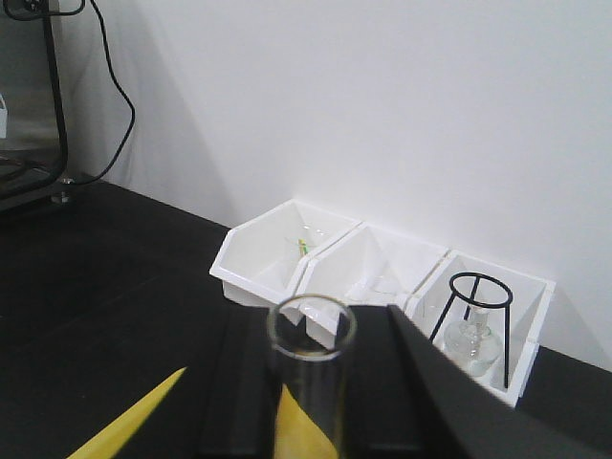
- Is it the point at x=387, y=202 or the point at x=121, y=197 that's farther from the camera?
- the point at x=121, y=197
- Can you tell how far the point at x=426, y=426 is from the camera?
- 3.2in
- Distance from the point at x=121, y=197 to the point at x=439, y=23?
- 32.7in
